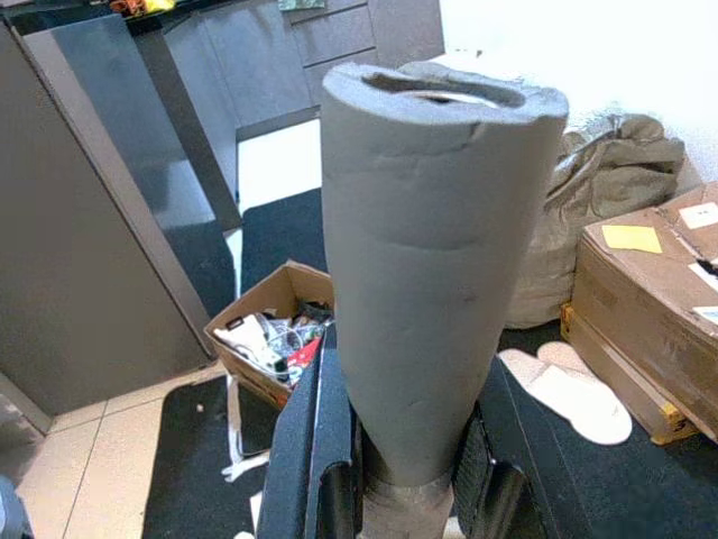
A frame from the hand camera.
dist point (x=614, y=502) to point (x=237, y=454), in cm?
Approximately 75.6 cm
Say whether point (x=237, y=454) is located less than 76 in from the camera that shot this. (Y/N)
Y
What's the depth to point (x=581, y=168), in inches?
Approximately 35.7 in
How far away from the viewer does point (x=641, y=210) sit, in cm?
Approximately 89.4 cm
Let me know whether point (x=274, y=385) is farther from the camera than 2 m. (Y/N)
N
